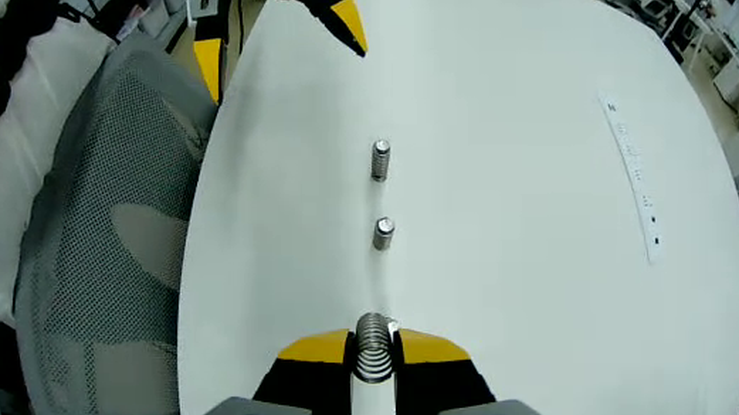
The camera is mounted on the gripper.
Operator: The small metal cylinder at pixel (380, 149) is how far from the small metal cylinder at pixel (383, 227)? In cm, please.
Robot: 6.9
